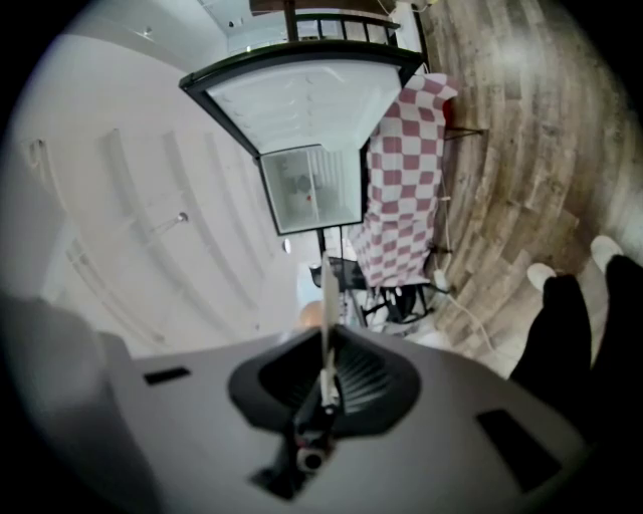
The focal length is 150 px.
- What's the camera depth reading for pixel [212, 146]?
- The camera is 2.64 m from pixel [212, 146].
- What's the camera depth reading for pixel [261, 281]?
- The camera is 4.11 m from pixel [261, 281].
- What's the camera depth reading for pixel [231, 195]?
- The camera is 3.49 m from pixel [231, 195].
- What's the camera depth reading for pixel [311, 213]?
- The camera is 0.87 m from pixel [311, 213].
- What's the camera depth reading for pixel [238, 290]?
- The camera is 3.53 m from pixel [238, 290].
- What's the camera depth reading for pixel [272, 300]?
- The camera is 3.75 m from pixel [272, 300].
